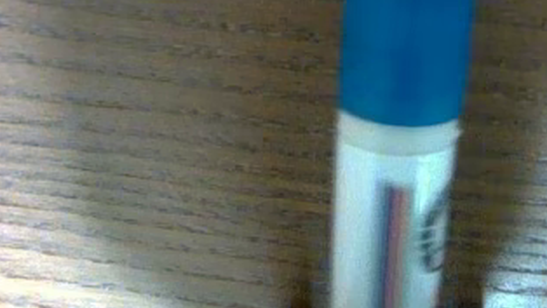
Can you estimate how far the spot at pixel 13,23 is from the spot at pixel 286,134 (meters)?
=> 0.040 meters
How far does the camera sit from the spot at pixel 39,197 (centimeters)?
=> 9.6 centimeters
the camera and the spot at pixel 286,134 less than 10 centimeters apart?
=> yes
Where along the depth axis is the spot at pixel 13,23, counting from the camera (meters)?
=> 0.085 meters
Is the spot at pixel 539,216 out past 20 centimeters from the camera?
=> no
